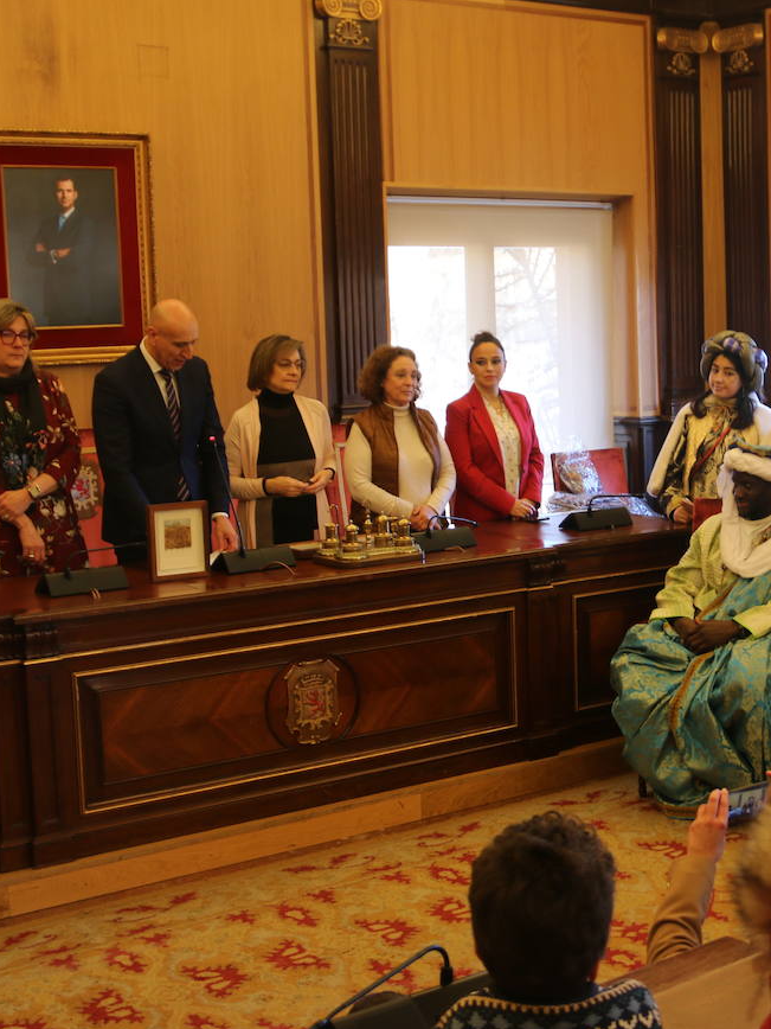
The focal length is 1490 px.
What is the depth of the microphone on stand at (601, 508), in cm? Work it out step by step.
Edges: (549, 510), (650, 511)
Real size: about 38.9 cm
Size in the image = sqrt((650 - 549)^2 + (511 - 510)^2) = 101 px
Depth = focal length * real size / size in the image = 1490 * 38.9 / 101 = 573.9 cm
